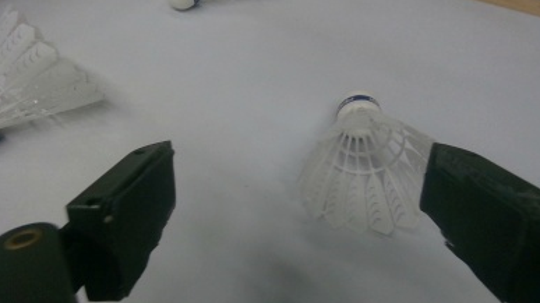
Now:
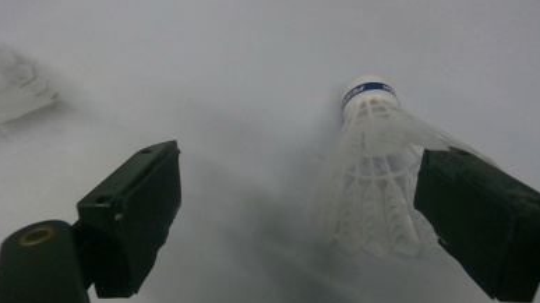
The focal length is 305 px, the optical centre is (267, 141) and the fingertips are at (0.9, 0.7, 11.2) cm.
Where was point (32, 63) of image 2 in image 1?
[86, 71]
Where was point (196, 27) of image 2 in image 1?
[219, 51]
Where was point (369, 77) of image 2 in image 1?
[358, 91]
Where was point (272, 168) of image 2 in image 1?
[274, 159]
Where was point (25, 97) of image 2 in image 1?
[78, 95]
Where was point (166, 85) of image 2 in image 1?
[191, 94]
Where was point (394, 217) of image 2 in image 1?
[373, 203]
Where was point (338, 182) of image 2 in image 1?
[327, 170]
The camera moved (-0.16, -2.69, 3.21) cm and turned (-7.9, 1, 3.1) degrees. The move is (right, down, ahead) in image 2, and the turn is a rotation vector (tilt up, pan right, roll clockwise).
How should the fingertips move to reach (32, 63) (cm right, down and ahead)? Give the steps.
Match in image 1: (86, 71)
Lens distortion: small
With the camera's turn undone = (86, 71) rotated by (7.9, -1, -3.1) degrees = (66, 35)
Parallax in x = 66 - 32 = 34 px
Pixels from centre = 66 - 267 = -201 px
Depth = (focal length * move right - pixels from centre * move ahead) / parallax = (305 * (-0.16) - (-201) * 3.21) / 34 = (-48.8 - (-645.21)) / 34 = 596.41 / 34 = 17.5 cm
Right of the camera ~ -13.6 cm
Down from the camera ~ -4.6 cm
Offset = (right, down, depth) - fingertips = (-13.6, -4.6, 17.5) - (0.9, 0.7, 11.2) = (-14.5, -5.3, 6.3) cm
Between the fingers? no
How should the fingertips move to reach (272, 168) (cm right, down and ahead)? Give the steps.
Match in image 1: (274, 159)
Lens distortion: small
With the camera's turn undone = (274, 159) rotated by (7.9, -1, -3.1) degrees = (269, 117)
Parallax in y = 117 - 168 = -51 px
Pixels from centre = 117 - 141 = -24 px
Depth = (focal length * move down - pixels from centre * move ahead) / parallax = (305 * (-2.69) - (-24) * 3.21) / (-51) = (-820.45 - (-77.04)) / (-51) = -743.41 / (-51) = 14.6 cm
Right of the camera = (x - centre x) * depth / focal length = (272 - 267) * 14.6 / 305 = 0.2 cm
Down from the camera = (y - centre y) * depth / focal length = (168 - 141) * 14.6 / 305 = 1.3 cm
Offset = (right, down, depth) - fingertips = (0.2, 1.3, 14.6) - (0.9, 0.7, 11.2) = (-0.7, 0.6, 3.4) cm
Between the fingers? no
